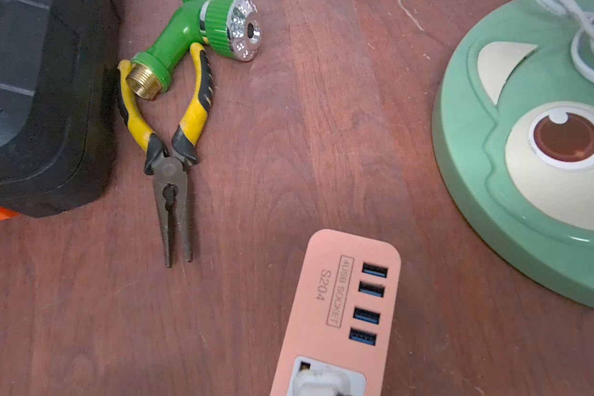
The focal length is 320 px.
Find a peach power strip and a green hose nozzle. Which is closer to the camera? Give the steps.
Peach power strip: at (339, 325), depth ≈ 16.2 cm
Green hose nozzle: at (218, 21), depth ≈ 23.6 cm
Compare the depths: 16.2 < 23.6
Answer: peach power strip
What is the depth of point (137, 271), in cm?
21.0
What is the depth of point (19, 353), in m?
0.196
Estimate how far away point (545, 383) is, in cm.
17.4
